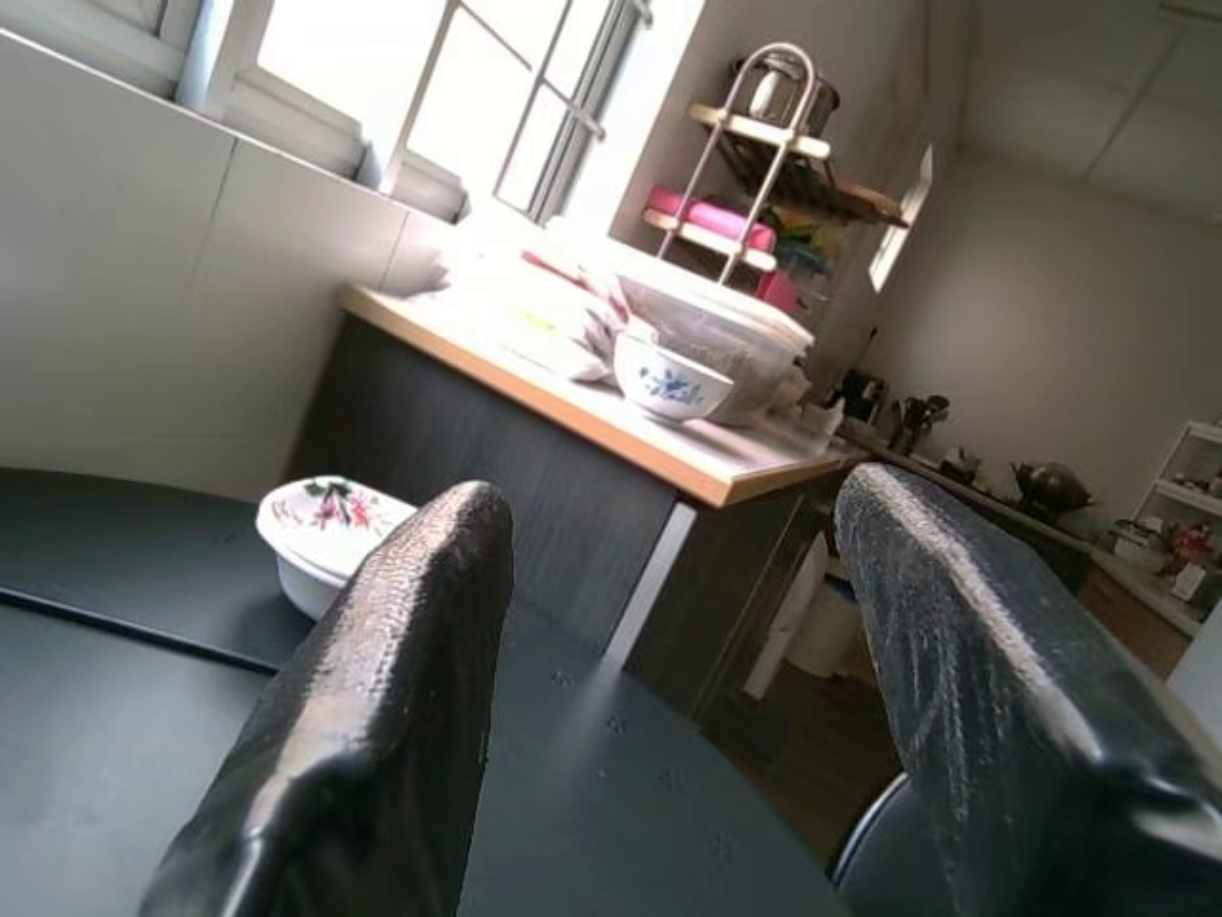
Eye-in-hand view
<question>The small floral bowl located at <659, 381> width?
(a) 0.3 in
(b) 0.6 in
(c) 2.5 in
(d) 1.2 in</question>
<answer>(c) 2.5 in</answer>
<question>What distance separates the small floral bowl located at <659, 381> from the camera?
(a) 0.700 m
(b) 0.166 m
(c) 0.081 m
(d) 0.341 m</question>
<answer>(a) 0.700 m</answer>
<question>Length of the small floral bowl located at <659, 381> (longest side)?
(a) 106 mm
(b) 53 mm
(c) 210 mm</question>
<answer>(a) 106 mm</answer>
